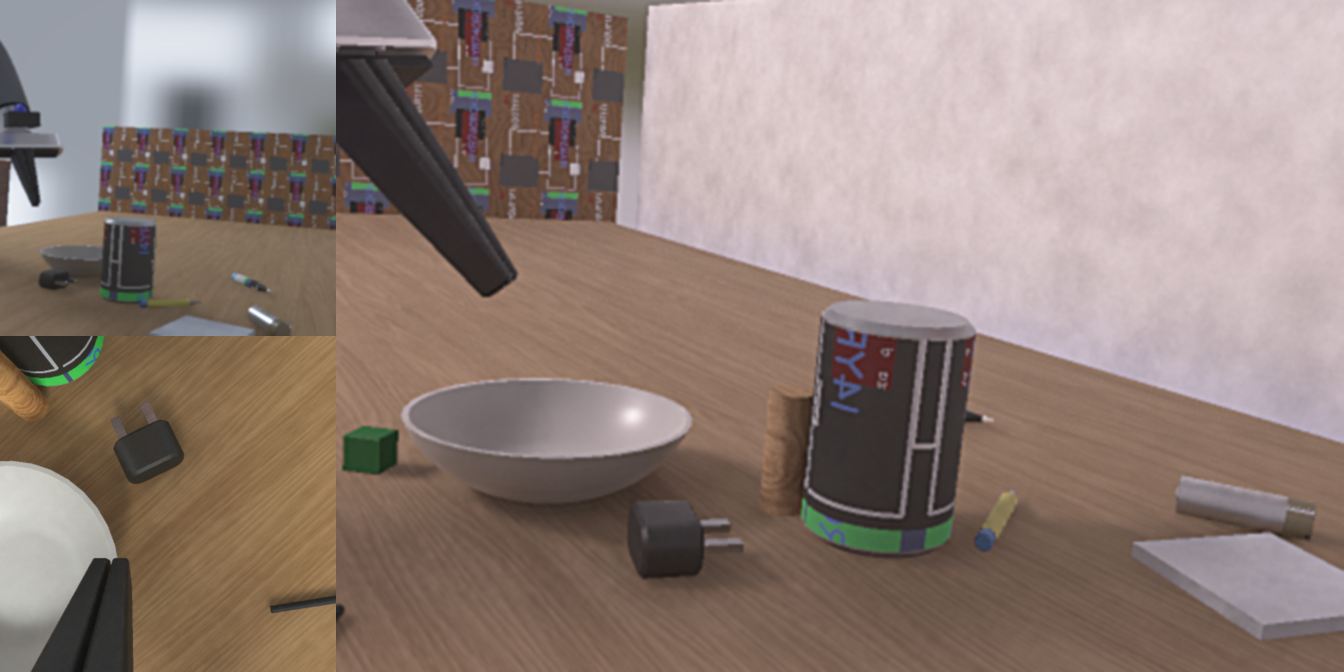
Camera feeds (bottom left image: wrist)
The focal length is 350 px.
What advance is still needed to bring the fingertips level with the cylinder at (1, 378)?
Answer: ~12.1 cm
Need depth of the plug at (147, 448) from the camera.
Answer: ~21.3 cm
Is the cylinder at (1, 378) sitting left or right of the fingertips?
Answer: left
